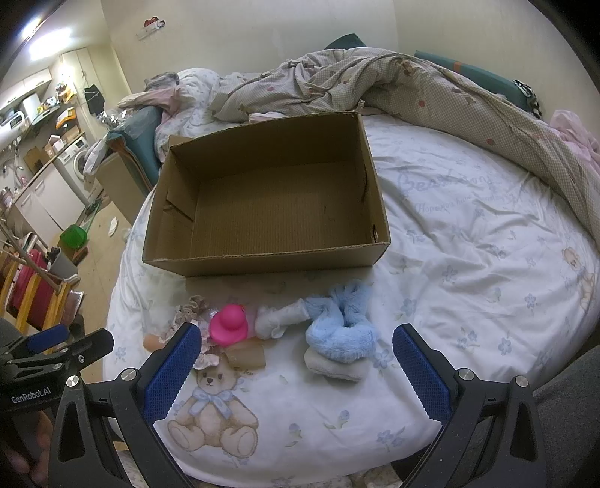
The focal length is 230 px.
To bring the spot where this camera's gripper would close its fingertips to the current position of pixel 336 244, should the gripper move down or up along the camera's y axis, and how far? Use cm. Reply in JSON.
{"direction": "up", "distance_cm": 5.8}

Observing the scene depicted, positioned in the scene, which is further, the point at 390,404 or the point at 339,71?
the point at 339,71

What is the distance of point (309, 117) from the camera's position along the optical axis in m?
0.258

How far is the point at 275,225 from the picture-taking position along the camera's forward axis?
333mm

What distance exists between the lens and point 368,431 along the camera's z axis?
173 millimetres

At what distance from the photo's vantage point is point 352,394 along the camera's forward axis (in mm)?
200

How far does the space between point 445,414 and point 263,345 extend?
0.221 metres

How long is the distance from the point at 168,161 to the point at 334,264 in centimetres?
28.3

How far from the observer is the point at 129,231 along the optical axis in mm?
1199

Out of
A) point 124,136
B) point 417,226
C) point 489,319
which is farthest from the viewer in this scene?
point 124,136

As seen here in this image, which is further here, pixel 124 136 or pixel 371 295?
pixel 124 136

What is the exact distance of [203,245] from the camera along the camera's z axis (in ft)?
1.130

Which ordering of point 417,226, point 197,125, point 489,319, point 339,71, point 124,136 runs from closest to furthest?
point 489,319
point 417,226
point 124,136
point 339,71
point 197,125

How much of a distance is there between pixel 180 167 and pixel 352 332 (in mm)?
338

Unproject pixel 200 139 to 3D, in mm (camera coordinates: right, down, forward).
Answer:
(-140, -173, 277)

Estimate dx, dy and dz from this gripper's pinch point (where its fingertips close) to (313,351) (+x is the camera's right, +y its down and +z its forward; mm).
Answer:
(13, 50, 79)

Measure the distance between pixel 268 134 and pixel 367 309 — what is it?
263 millimetres

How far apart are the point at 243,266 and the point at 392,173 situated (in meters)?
0.318

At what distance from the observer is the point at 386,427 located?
17.1 cm

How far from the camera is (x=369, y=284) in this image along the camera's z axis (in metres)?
0.277

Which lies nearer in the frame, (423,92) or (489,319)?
(489,319)

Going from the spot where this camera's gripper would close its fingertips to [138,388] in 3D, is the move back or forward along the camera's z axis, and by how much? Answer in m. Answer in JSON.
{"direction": "back", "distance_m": 0.073}

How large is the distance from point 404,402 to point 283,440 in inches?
5.02

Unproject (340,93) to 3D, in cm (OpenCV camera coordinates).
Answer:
(13.3, -52.9, 58.4)

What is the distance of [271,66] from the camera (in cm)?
119.6

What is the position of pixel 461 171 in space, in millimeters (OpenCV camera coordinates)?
(345, -188, 373)

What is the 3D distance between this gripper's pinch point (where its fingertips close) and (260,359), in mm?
135
